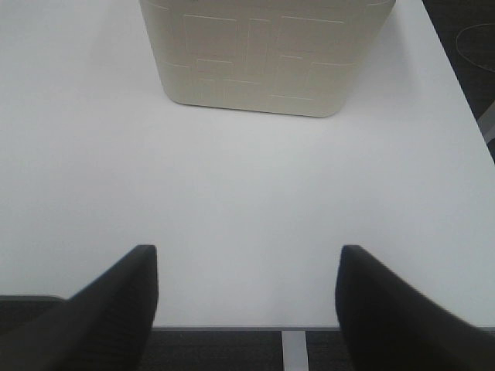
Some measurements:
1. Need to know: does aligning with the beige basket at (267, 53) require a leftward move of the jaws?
No.
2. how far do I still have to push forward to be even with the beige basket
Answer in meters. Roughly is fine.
0.29 m.
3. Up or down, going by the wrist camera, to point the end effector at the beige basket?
Up.
